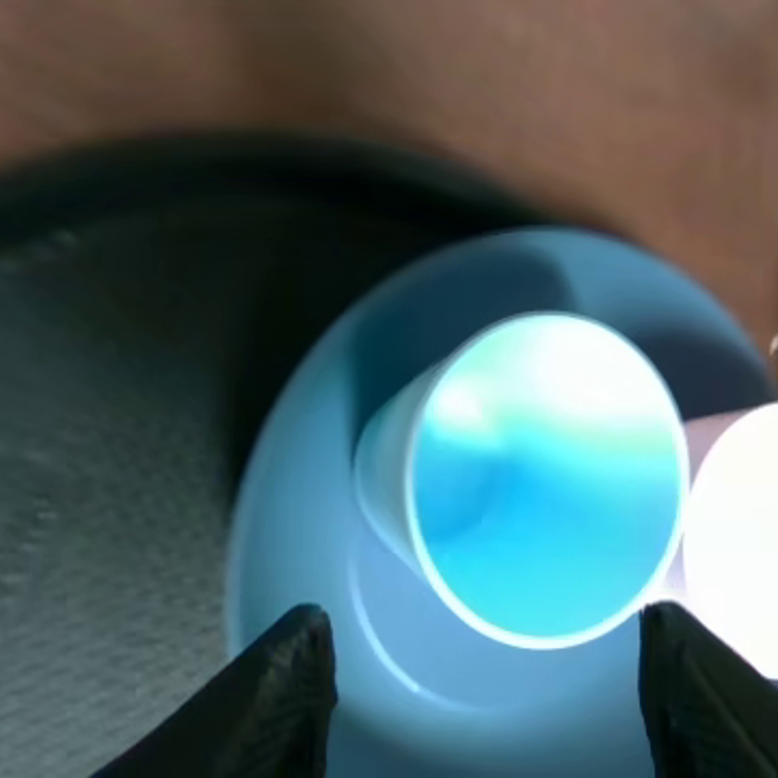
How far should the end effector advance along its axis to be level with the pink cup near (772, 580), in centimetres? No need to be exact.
approx. 8 cm
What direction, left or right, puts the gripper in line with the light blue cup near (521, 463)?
right
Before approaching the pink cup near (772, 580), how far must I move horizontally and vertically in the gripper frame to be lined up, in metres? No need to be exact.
right by 0.08 m, then down by 0.06 m
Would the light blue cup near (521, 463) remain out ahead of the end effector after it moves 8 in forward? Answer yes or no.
no
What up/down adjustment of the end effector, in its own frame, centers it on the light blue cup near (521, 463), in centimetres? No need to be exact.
down by 5 cm
